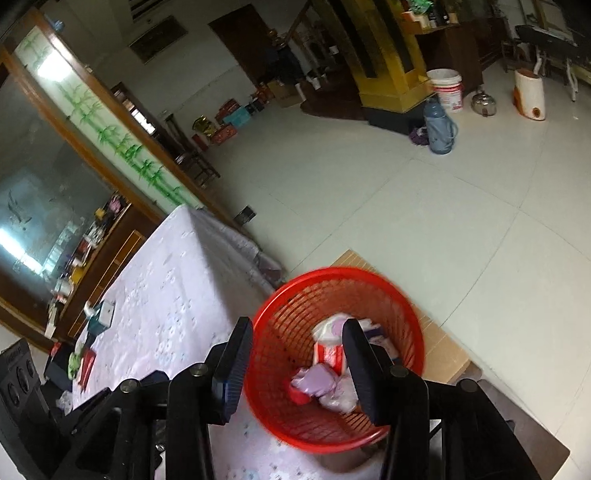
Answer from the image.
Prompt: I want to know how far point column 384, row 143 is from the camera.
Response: I'd say 1.708 m.

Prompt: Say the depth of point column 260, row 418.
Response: The depth is 0.211 m.

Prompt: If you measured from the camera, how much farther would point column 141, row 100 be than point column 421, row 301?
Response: Just about 2.287 m.

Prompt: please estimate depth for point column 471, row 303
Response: Maybe 0.804 m.

